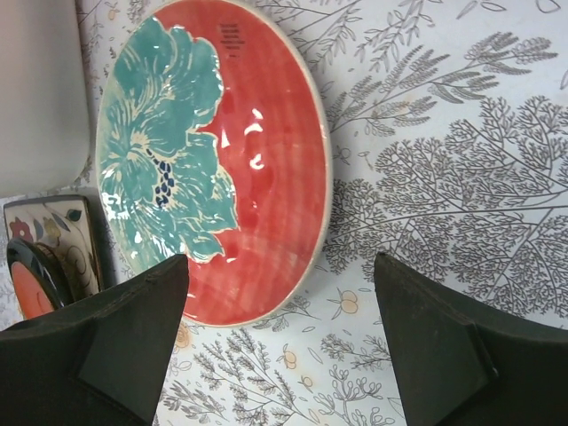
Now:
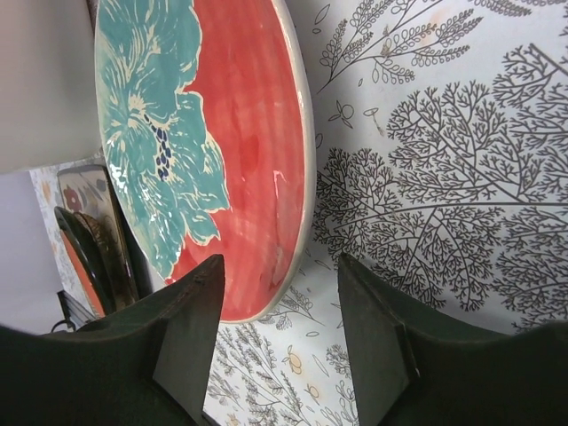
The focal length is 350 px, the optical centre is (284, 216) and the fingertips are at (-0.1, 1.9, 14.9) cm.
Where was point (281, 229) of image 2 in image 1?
[296, 241]
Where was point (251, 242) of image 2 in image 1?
[260, 255]
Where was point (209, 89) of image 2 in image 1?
[224, 131]
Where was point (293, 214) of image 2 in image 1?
[309, 229]
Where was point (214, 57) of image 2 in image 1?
[234, 108]
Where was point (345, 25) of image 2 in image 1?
[345, 95]
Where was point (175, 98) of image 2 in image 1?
[185, 137]
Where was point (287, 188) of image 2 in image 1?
[304, 209]
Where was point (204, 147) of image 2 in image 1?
[214, 178]
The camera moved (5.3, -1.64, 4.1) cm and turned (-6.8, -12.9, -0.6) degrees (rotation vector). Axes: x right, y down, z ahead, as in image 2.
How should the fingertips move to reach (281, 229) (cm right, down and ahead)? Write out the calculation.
Match in image 1: (296, 241)
Lens distortion: small
With the camera's turn undone = (296, 241) rotated by (6.8, 12.9, 0.6) degrees = (377, 200)
Parallax in x = 377 - 281 = 96 px
Pixels from centre = 377 - 284 = 93 px
Depth = (focal length * move right - pixels from centre * move ahead) / parallax = (350 * 5.3 - 93 * 4.1) / 96 = (1855 - 381.3) / 96 = 1473.7 / 96 = 15.4 cm
Right of the camera = (x - centre x) * depth / focal length = (281 - 284) * 15.4 / 350 = -0.1 cm
Down from the camera = (y - centre y) * depth / focal length = (229 - 216) * 15.4 / 350 = 0.6 cm
From the fingertips = (right, down, depth) - fingertips = (-0.1, 0.6, 15.4) - (-0.1, 1.9, 14.9) = (0.0, -1.3, 0.5) cm
Is that point where the fingertips would close? maybe
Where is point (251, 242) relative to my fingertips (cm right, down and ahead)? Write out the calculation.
Match in image 1: (260, 255)
Lens distortion: small
With the camera's turn undone = (260, 255) rotated by (6.8, 12.9, 0.6) degrees = (339, 213)
Parallax in x = 339 - 251 = 88 px
Pixels from centre = 339 - 284 = 55 px
Depth = (focal length * move right - pixels from centre * move ahead) / parallax = (350 * 5.3 - 55 * 4.1) / 88 = (1855 - 225.5) / 88 = 1629.5 / 88 = 18.5 cm
Right of the camera = (x - centre x) * depth / focal length = (251 - 284) * 18.5 / 350 = -1.7 cm
Down from the camera = (y - centre y) * depth / focal length = (242 - 216) * 18.5 / 350 = 1.4 cm
From the fingertips = (right, down, depth) - fingertips = (-1.7, 1.4, 18.5) - (-0.1, 1.9, 14.9) = (-1.6, -0.5, 3.6) cm
Is that point where the fingertips would close? no
